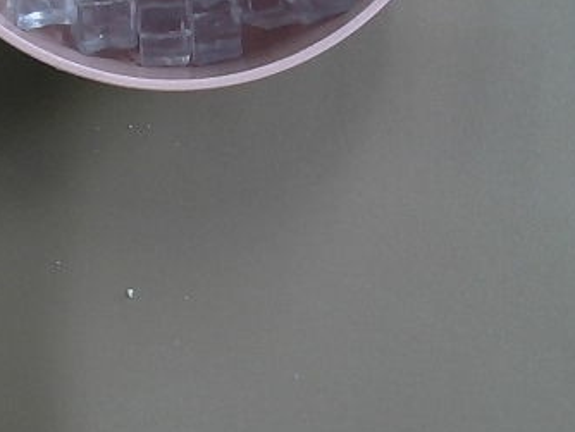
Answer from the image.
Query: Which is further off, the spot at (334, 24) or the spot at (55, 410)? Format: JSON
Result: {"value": "spot at (55, 410)"}
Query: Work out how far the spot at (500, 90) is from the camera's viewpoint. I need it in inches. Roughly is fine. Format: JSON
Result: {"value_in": 15}
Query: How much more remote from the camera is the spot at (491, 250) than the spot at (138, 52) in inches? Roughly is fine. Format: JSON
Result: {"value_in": 3}
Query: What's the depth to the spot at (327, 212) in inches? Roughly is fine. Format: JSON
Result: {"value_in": 15}
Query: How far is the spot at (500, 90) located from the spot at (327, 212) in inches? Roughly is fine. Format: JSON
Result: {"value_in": 4}
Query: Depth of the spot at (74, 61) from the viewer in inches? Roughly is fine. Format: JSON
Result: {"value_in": 10}
